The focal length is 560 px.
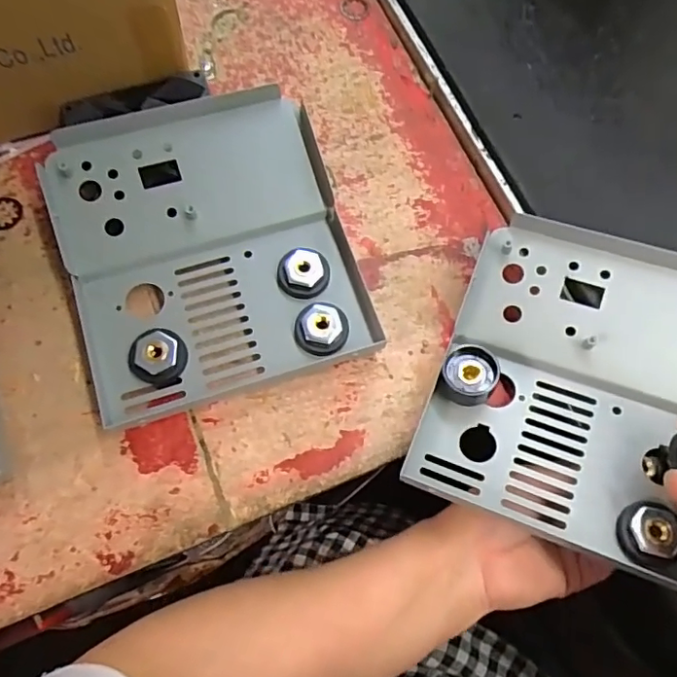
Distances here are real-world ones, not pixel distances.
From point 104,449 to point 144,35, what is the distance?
0.784ft

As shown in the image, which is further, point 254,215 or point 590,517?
point 254,215

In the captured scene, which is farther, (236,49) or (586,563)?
(236,49)

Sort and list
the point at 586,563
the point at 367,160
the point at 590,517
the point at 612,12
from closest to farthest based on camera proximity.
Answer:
the point at 590,517
the point at 586,563
the point at 367,160
the point at 612,12

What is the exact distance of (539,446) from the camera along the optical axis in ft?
0.988

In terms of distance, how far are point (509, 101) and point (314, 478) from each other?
286mm

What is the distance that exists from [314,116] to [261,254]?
4.86 inches

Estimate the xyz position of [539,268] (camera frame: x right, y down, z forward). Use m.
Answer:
(0.119, -0.041, 0.330)

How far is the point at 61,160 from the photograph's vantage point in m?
0.315

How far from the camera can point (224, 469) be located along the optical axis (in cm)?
30.2

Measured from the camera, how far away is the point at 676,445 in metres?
0.260

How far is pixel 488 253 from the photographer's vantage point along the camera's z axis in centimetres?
33.6

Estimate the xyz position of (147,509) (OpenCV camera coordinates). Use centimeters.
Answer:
(-10.0, 9.0, 29.2)

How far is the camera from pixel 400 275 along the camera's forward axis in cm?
34.9

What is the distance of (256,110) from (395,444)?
21.6 centimetres

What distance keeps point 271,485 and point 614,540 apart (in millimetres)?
176

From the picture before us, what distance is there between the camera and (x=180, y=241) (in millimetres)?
324

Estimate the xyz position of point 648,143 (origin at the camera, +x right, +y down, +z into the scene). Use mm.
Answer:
(209, -132, 376)

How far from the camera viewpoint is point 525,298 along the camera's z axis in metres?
0.328

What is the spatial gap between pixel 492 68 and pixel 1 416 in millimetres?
382

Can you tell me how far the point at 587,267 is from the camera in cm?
32.6

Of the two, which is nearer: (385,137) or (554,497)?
(554,497)

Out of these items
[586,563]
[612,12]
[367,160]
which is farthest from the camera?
[612,12]
